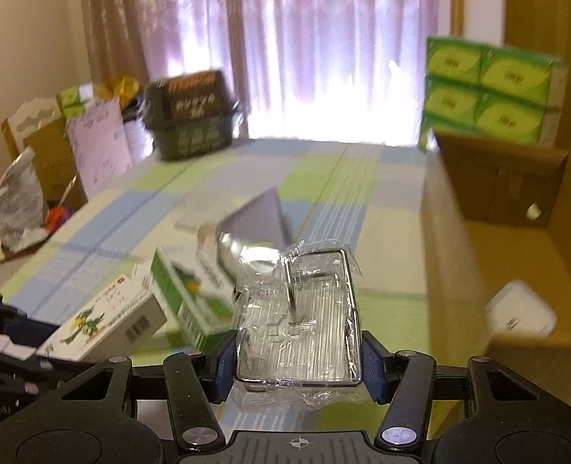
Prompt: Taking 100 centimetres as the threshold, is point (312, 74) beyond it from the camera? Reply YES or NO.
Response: YES

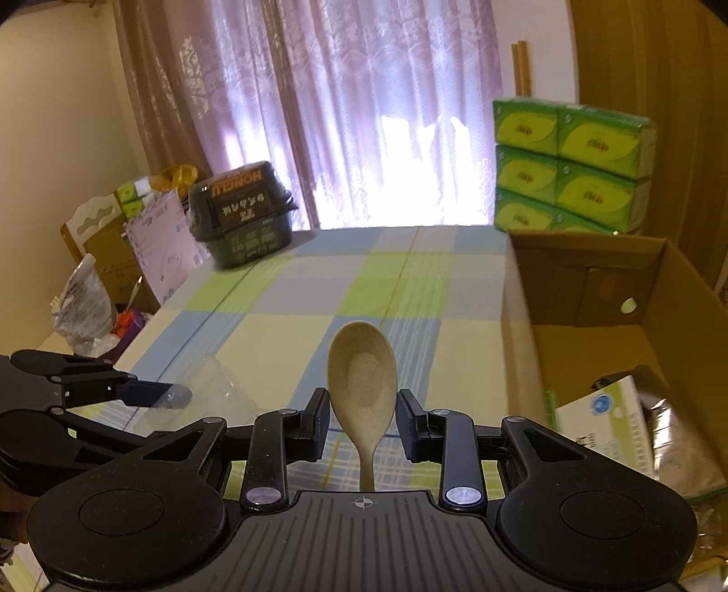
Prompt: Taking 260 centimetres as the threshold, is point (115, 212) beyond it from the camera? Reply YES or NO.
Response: NO

